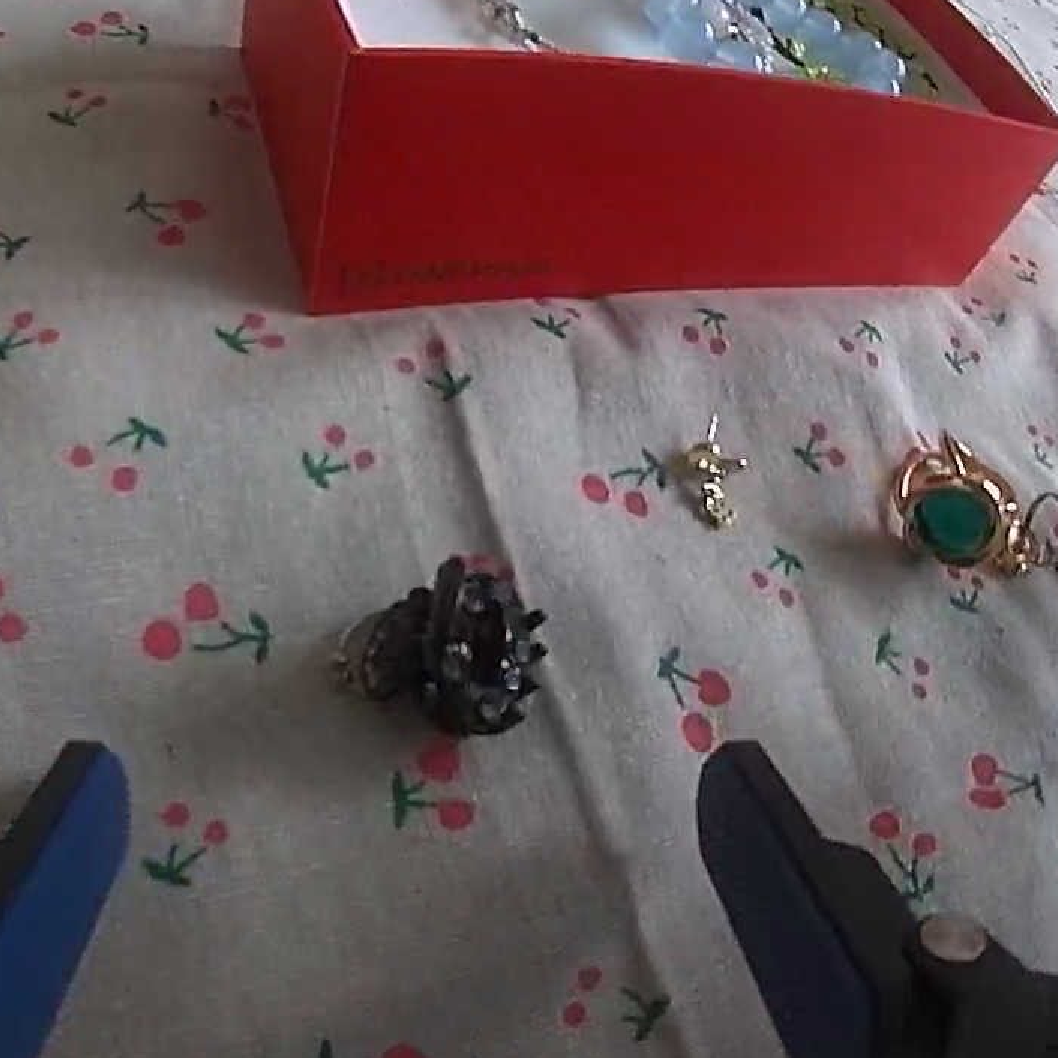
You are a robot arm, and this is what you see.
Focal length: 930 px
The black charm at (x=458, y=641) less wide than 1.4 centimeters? No
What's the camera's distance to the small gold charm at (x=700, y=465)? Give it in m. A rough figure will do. 0.16 meters
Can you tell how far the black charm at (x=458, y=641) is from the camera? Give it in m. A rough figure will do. 0.12 meters
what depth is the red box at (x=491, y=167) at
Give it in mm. 143 millimeters
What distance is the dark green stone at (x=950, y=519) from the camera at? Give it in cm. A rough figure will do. 16 centimeters
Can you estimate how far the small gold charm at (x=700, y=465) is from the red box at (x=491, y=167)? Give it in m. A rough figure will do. 0.06 meters
